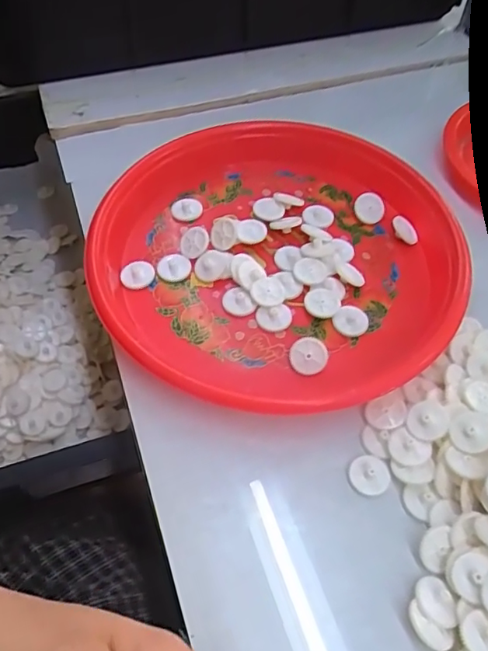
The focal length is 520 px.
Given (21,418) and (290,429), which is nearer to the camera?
(290,429)

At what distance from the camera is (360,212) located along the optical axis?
37.7cm

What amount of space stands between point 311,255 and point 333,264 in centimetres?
1.6

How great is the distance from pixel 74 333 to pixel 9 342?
61 mm

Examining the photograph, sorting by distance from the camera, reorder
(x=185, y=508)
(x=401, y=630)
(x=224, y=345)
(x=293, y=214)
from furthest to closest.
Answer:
(x=293, y=214) → (x=224, y=345) → (x=185, y=508) → (x=401, y=630)

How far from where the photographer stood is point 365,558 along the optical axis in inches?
9.94

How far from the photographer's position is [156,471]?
0.273 meters

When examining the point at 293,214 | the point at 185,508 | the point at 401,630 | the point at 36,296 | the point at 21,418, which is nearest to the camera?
the point at 401,630

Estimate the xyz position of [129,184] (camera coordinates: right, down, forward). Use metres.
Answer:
(-0.081, -0.099, 0.367)

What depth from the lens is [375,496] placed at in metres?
0.268

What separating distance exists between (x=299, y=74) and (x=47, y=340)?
0.344 meters

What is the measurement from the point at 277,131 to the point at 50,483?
335 mm

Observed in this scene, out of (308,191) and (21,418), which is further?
(21,418)

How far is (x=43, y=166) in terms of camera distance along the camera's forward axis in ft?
2.195

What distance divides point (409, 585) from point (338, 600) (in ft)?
0.113

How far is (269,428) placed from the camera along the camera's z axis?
28.4 centimetres

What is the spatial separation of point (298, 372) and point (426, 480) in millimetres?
89

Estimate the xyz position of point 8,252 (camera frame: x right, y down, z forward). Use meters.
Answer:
(-0.278, -0.087, 0.613)

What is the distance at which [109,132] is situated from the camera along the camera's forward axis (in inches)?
16.94

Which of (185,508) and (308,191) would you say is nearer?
(185,508)

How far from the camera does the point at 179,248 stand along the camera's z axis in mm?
356

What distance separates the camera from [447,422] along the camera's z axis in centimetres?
27.4

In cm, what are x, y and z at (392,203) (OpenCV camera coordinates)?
(10.7, -8.8, 37.5)
